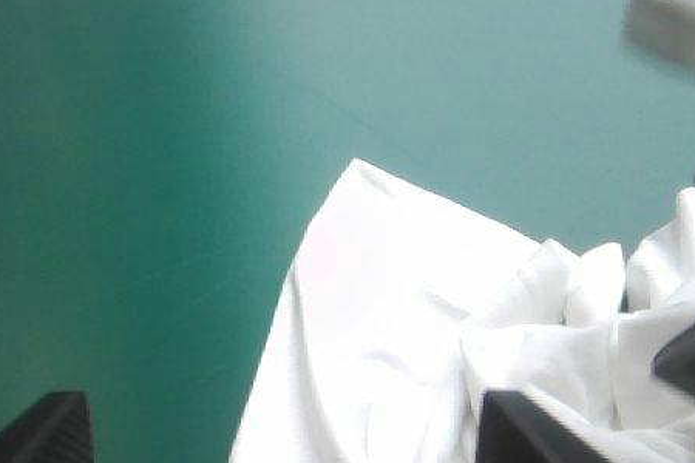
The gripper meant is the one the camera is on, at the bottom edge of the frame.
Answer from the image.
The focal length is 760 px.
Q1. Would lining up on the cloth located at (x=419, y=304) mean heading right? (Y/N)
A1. Y

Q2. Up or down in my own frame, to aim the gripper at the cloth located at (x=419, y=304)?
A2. down

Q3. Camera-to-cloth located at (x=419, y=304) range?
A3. 370 millimeters

